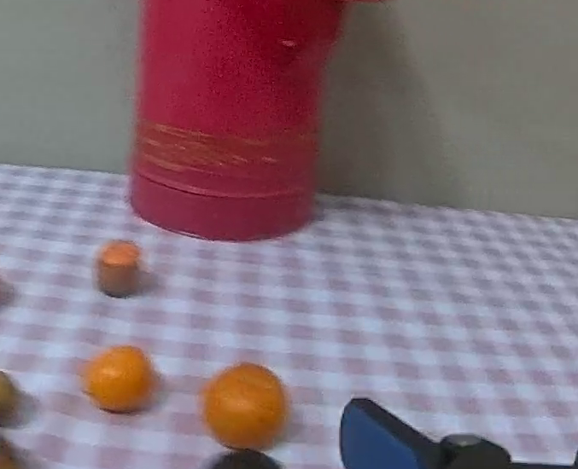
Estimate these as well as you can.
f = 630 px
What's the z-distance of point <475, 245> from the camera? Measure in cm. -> Close to 53.4 centimetres.
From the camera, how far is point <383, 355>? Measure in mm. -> I'd estimate 366 millimetres.
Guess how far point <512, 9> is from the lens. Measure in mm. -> Approximately 562 millimetres.
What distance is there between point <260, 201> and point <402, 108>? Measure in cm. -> It's about 20.3 centimetres.
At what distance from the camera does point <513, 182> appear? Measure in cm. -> It's 62.9 centimetres away.
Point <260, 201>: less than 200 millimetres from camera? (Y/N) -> N
